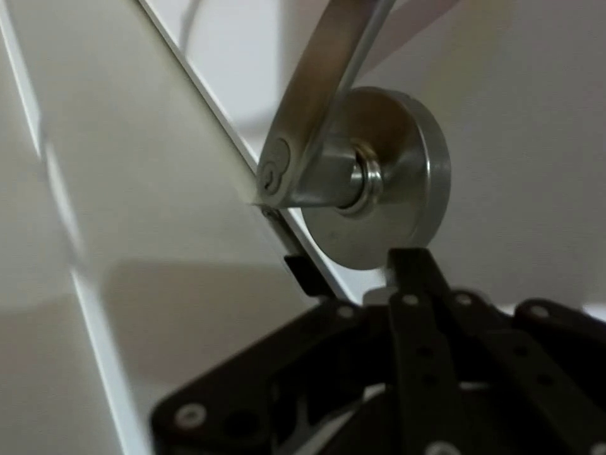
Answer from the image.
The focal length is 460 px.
[INFO] direct distance pixel (1, 357)–the metal lever door handle at (320, 107): 14.0 centimeters
[INFO] white door (x, y): (547, 189)
[INFO] depth at pixel (200, 105): 35.8 centimeters
[INFO] lens-to-pixel (556, 404) distance: 7.8 centimeters
